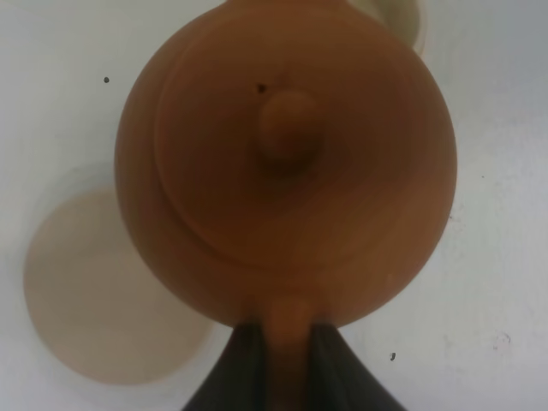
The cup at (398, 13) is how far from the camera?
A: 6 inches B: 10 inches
B
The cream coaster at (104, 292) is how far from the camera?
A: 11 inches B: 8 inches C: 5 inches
A
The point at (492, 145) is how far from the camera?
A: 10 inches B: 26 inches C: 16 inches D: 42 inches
A
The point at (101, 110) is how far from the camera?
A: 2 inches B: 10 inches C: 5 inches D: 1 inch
B
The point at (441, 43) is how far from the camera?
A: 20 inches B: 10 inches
B
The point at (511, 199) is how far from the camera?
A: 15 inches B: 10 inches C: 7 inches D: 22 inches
B
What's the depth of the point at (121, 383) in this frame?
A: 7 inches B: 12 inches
B
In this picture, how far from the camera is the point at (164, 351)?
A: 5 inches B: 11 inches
B
